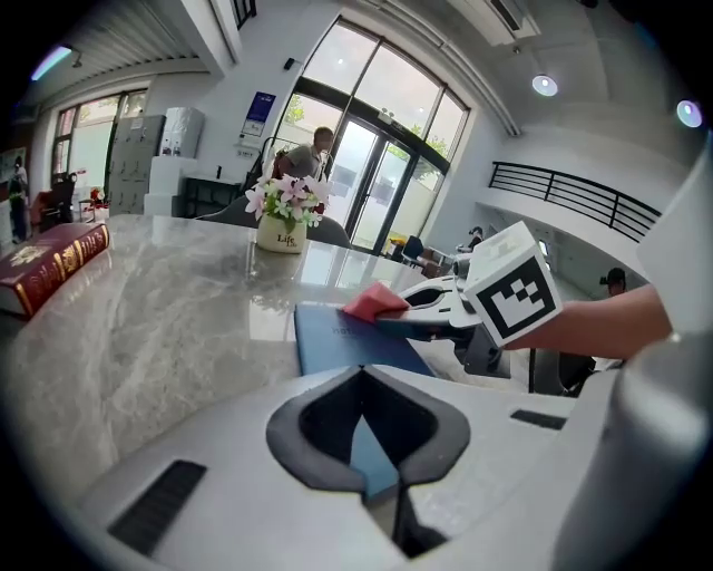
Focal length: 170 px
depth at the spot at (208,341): 129 mm
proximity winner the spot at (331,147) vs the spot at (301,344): The spot at (301,344)
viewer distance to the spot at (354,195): 3023 mm
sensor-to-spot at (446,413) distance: 48 mm
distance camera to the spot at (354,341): 197 mm
